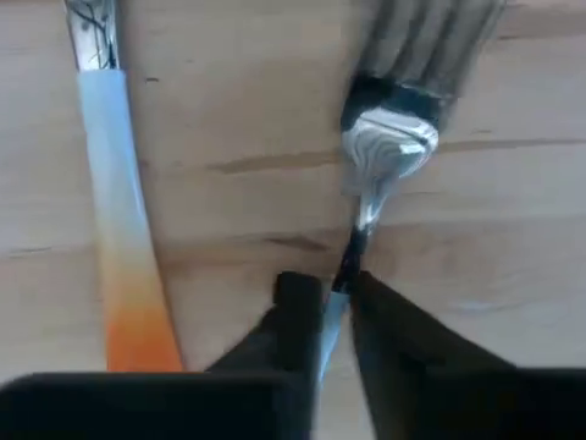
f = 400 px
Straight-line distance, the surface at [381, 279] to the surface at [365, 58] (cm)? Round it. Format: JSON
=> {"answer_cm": 5}
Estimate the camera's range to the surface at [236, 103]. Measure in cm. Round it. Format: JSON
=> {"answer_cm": 9}
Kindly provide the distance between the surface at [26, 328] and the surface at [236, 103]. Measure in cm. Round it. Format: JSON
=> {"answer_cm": 8}
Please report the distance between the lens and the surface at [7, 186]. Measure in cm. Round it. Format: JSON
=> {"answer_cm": 9}
